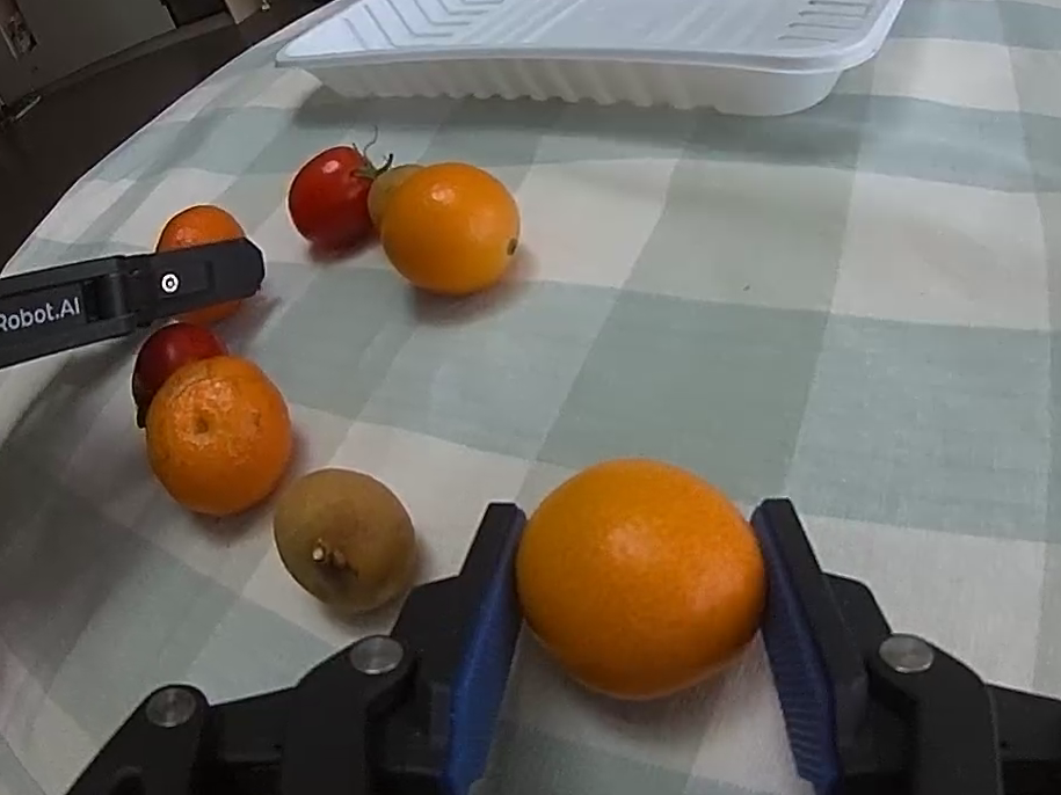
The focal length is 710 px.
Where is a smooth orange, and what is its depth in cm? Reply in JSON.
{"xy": [640, 577], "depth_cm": 9.5}
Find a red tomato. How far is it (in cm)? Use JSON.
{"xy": [171, 351], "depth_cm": 16.2}
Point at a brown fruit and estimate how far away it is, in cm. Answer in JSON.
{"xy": [344, 539], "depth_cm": 11.9}
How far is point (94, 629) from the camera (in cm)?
13.2
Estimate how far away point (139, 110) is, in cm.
211.0
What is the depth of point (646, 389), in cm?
15.7
